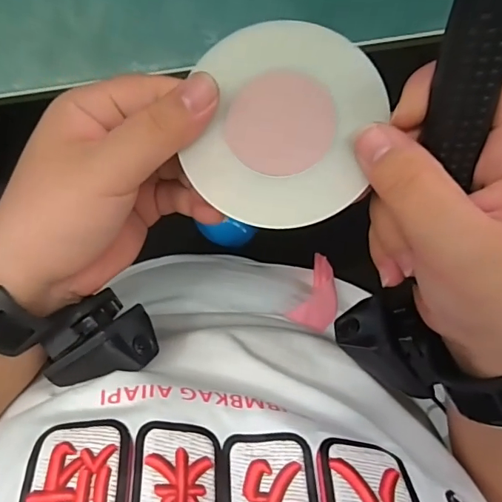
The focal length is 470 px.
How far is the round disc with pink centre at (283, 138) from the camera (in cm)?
19.7
